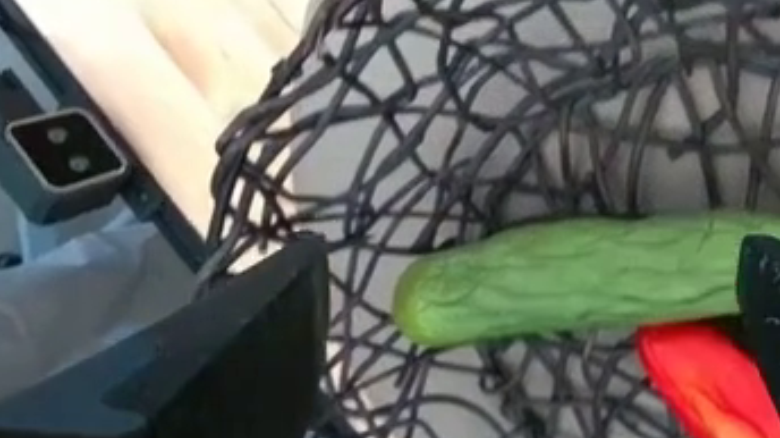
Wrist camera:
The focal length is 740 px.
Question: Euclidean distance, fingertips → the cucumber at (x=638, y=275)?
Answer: About 130 mm.

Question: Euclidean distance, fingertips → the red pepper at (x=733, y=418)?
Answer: About 170 mm.

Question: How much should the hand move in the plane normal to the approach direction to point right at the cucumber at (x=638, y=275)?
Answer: 41 mm to the right and 65 mm down.

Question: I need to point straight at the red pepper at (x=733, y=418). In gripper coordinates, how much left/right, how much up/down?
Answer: 75 mm to the right and 116 mm down.

